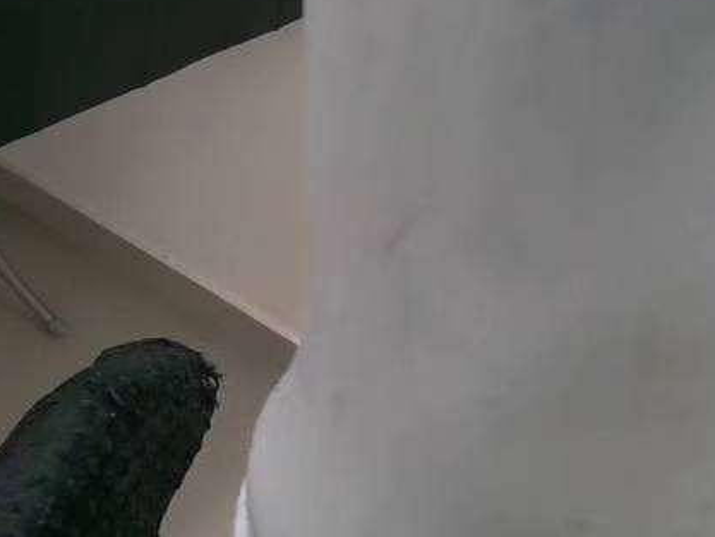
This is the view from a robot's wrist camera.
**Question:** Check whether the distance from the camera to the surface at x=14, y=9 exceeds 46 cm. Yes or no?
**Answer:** no

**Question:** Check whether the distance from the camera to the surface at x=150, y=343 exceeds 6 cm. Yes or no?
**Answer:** yes

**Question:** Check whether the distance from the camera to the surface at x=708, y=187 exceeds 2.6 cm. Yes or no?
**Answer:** yes

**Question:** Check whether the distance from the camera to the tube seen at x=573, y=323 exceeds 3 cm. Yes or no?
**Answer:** yes

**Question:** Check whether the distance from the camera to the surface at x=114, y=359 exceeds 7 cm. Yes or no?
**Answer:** yes

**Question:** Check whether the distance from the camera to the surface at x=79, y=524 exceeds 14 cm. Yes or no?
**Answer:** no

